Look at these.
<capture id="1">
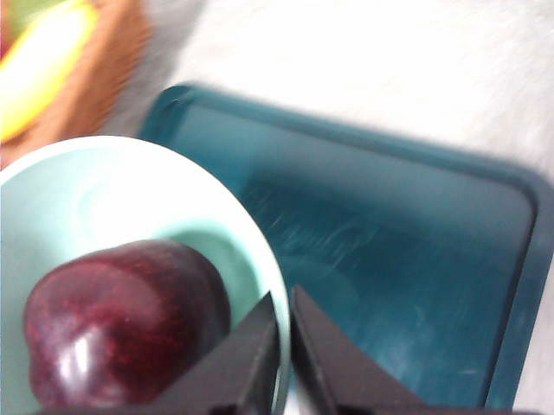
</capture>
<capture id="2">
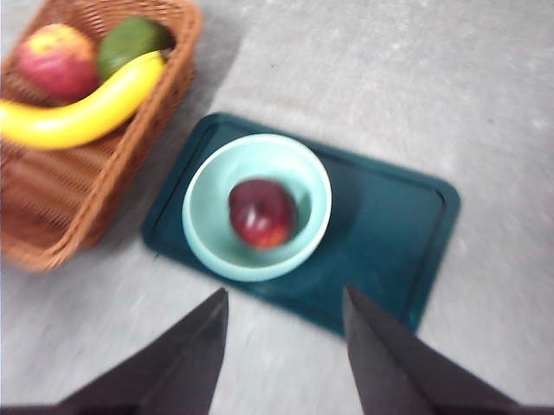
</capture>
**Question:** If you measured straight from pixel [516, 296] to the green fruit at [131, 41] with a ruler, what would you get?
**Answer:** 0.410 m

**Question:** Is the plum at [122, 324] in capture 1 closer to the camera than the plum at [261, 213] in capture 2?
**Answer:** yes

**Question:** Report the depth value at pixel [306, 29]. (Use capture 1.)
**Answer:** 0.275 m

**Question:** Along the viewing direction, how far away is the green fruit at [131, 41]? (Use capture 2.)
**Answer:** 0.377 m

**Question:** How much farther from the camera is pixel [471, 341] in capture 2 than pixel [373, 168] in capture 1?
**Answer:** 0.071 m

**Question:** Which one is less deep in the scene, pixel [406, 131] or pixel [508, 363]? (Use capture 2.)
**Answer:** pixel [508, 363]

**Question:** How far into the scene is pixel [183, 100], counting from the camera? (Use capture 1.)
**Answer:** 0.277 m

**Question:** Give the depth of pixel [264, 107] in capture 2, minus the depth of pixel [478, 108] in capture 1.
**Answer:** 0.175 m

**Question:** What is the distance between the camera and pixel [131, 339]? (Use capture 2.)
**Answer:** 0.354 m

